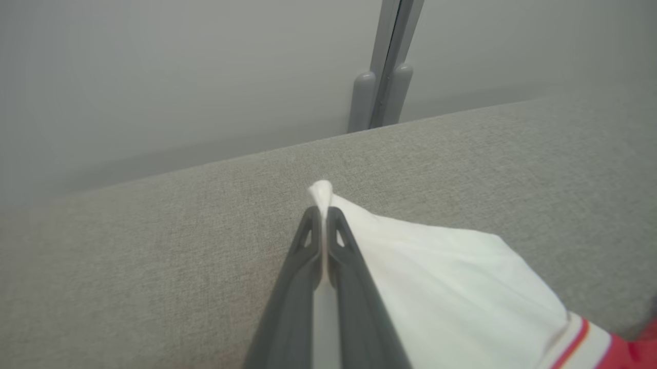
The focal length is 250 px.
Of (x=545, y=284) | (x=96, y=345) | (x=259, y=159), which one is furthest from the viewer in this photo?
(x=259, y=159)

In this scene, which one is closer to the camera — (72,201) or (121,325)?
(121,325)

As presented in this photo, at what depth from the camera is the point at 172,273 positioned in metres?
0.119

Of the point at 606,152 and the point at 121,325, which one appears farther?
the point at 606,152

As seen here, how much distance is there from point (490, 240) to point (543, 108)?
0.523ft

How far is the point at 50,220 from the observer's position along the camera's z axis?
0.447ft

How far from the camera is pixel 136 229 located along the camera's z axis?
0.434 feet

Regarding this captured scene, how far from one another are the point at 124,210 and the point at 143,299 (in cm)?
5.7

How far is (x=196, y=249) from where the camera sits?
0.127 metres

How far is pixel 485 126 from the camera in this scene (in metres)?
0.191

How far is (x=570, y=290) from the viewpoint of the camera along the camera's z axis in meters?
0.122

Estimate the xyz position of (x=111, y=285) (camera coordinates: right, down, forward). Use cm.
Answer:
(-10.1, 4.1, 11.5)

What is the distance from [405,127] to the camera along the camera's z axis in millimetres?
189

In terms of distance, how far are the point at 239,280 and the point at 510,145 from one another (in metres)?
0.199

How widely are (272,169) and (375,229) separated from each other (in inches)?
2.90

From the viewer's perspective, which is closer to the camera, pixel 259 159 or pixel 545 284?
pixel 545 284

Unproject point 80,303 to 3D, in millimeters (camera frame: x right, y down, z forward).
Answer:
(-112, 48, 110)

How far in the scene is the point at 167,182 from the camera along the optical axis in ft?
0.500

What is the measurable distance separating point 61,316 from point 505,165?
0.845 ft

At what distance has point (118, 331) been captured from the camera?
105mm

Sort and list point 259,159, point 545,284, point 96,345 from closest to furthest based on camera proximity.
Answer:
point 96,345, point 545,284, point 259,159

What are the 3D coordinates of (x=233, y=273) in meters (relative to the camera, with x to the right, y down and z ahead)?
(-0.045, 0.037, 0.120)
